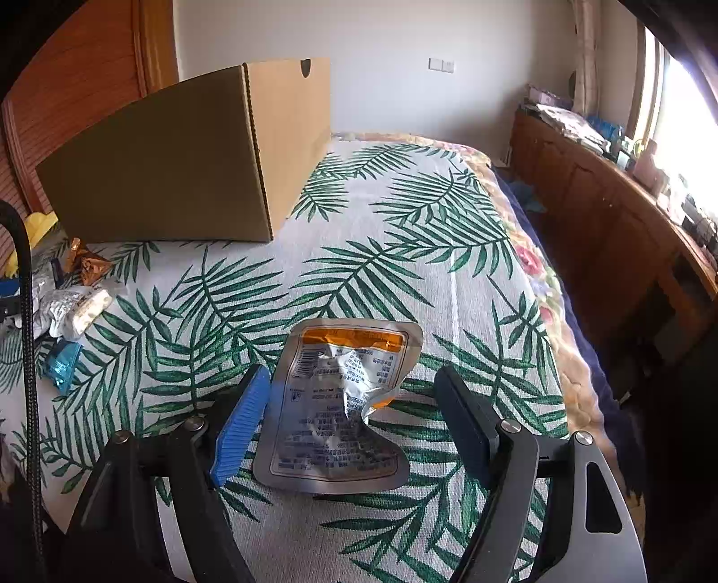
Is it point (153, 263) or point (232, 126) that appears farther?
point (153, 263)

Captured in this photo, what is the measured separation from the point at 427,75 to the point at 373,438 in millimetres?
2079

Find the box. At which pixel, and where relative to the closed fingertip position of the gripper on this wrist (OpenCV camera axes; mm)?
(180, 171), offset (-114, -120, 13)

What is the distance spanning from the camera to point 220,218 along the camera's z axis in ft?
0.57

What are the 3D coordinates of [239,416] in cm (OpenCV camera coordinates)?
(-3.6, 3.8, 7.9)

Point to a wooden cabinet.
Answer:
(606, 215)

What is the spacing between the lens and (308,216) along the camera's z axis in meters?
0.21

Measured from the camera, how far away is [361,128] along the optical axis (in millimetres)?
1754

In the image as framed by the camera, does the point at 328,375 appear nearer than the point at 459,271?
Yes

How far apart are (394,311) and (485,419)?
8.5cm

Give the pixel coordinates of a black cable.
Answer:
[27,337]

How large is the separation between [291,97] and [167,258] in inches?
6.13

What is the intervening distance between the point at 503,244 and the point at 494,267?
34 millimetres

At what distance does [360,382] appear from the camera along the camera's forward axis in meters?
0.10

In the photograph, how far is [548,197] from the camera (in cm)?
121.0

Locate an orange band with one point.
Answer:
(352, 338)

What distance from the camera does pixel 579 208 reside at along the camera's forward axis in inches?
37.20

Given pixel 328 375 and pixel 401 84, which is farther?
pixel 401 84

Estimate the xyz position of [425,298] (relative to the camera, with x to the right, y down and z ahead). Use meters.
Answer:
(0.043, 0.000, 0.156)

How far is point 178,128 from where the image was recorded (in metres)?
0.12

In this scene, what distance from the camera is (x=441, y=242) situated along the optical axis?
0.19m
